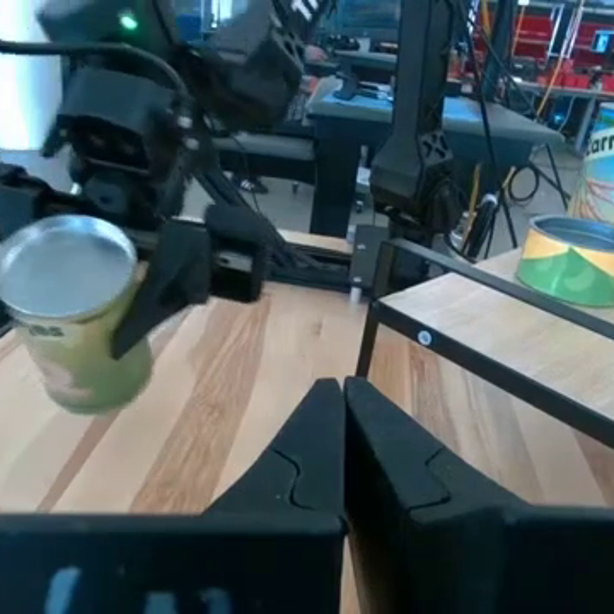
the silvery lid at 67,261 broader than 37 mm
Answer:
yes
From this vantage point, how far off is the silvery lid at 67,261 (millimetres)? Tell me briefly.
Answer:
Roughly 273 mm from the viewpoint.
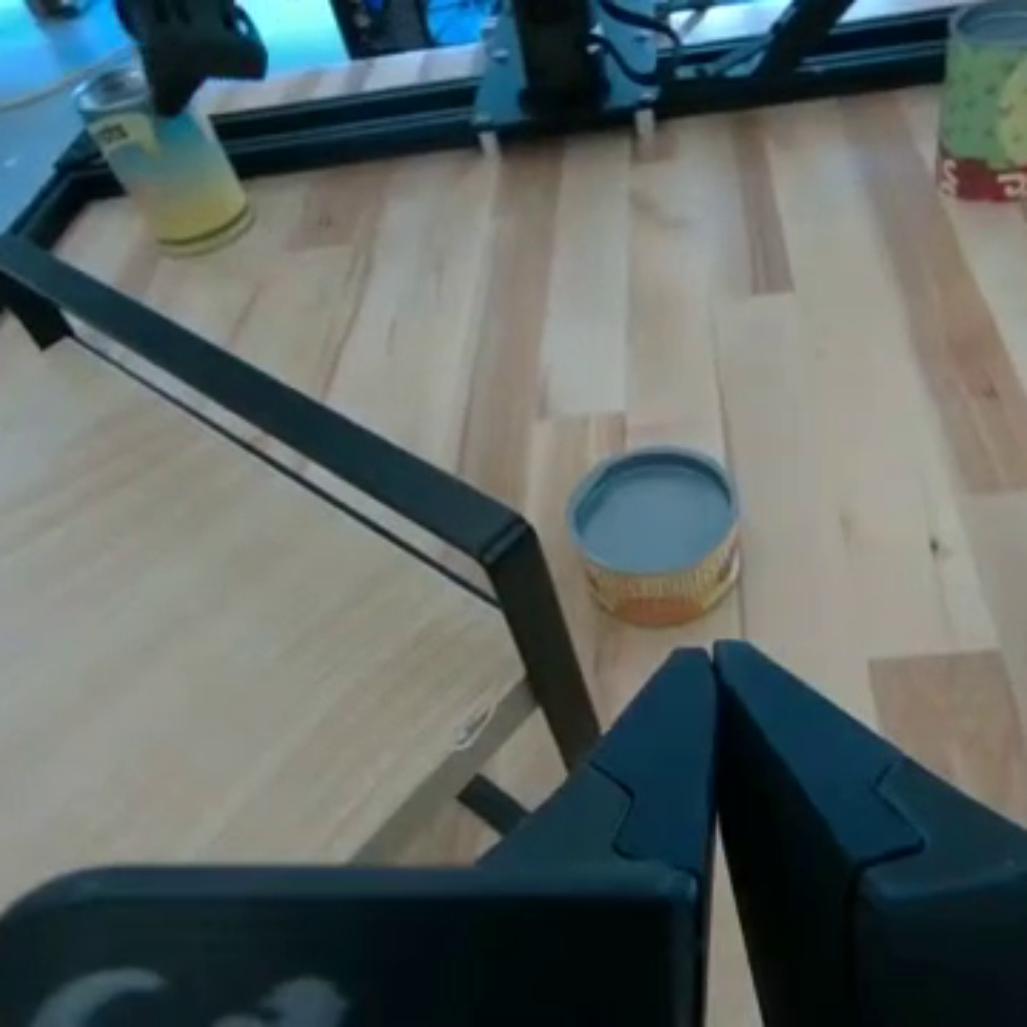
the silver-lidded can at 164,152 broader than 100 mm
Answer:
no
From this vantage point, how far off is the silver-lidded can at 164,152 (millimetres)? Tell me briefly.
Answer:
Roughly 541 mm from the viewpoint.
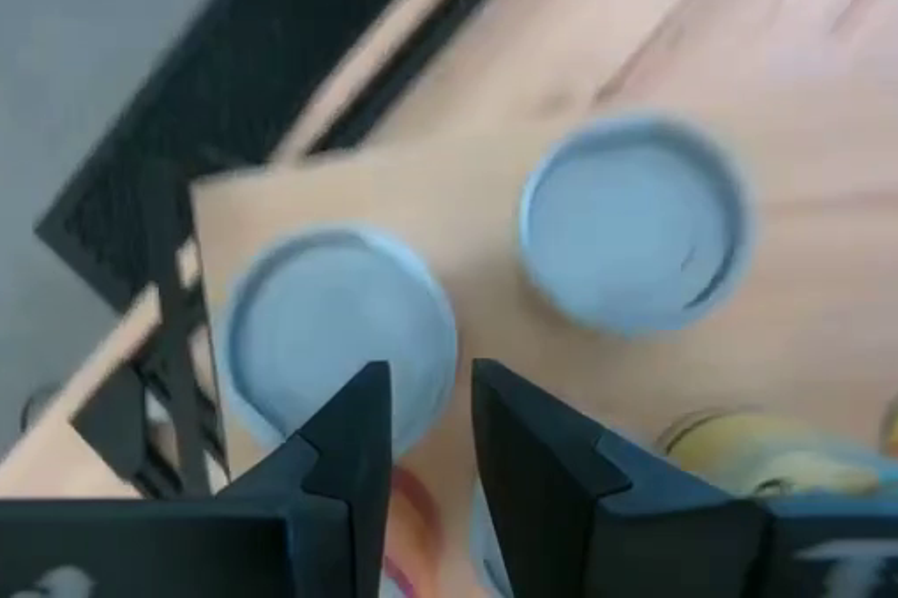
the grey lid at 636,209 broader than 35 mm
Answer:
yes
From this vantage point, how far off is the grey lid at 636,209 (millimetres)? Tell me briefly.
Answer:
Roughly 165 mm from the viewpoint.
